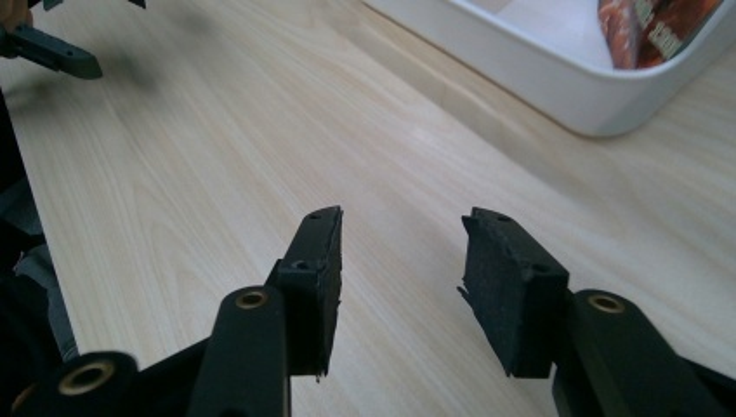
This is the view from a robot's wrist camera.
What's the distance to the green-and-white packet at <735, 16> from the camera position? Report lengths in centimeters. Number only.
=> Can't see any green-and-white packet.
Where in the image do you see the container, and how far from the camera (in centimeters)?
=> <558, 72>, 15.1 cm
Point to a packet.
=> <651, 28>
